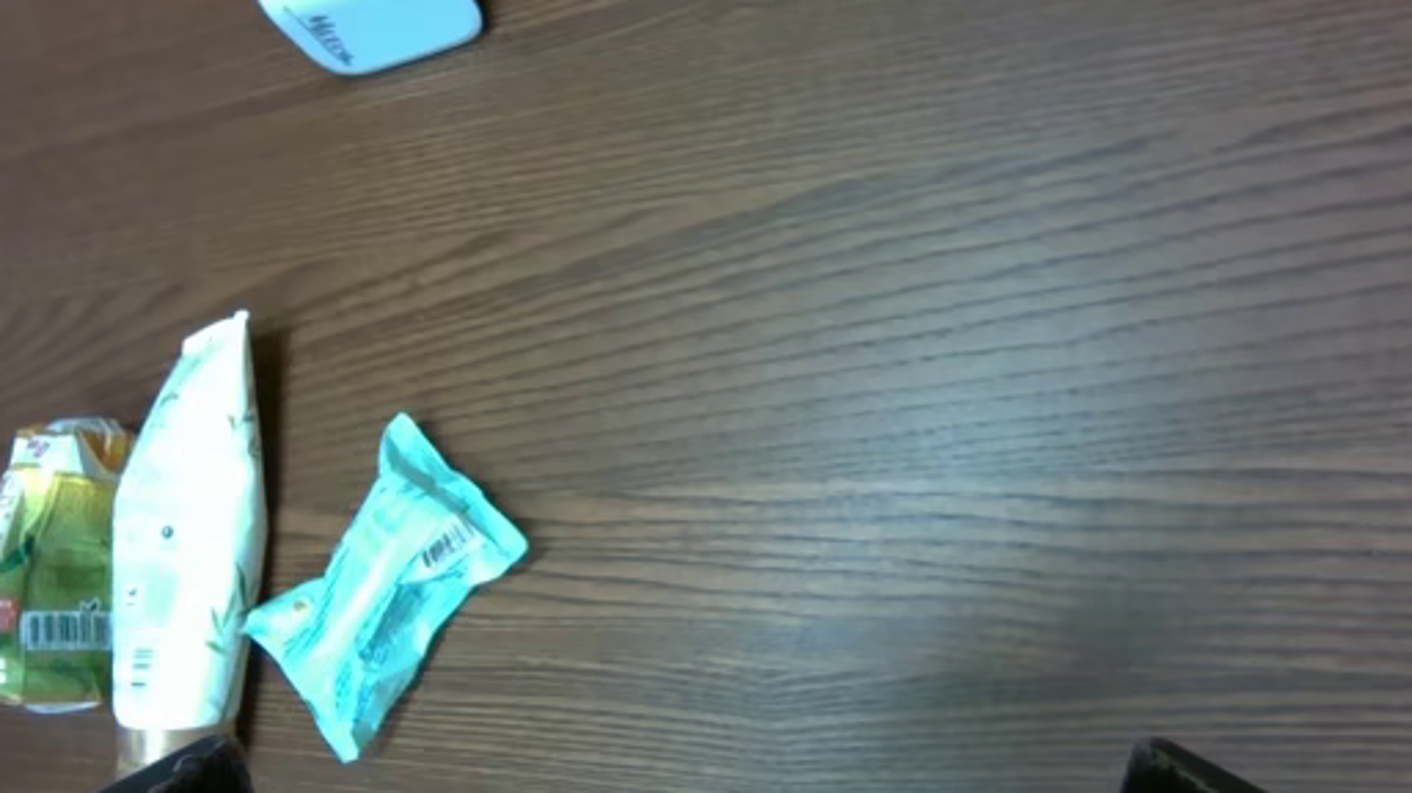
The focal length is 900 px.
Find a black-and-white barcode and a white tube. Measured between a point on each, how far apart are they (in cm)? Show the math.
Black-and-white barcode: pixel (56, 629), depth ≈ 40.8 cm
White tube: pixel (188, 505), depth ≈ 40.0 cm
Gap across the image ≈ 8.8 cm
Depth gap = 40.8 - 40.0 = 0.8 cm
Total distance = √(gap across the image² + depth gap²) = √(8.8² + 0.8²) = 8.8 cm
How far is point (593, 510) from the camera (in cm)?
37.9
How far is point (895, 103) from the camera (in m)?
0.354
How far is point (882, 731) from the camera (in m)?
0.335
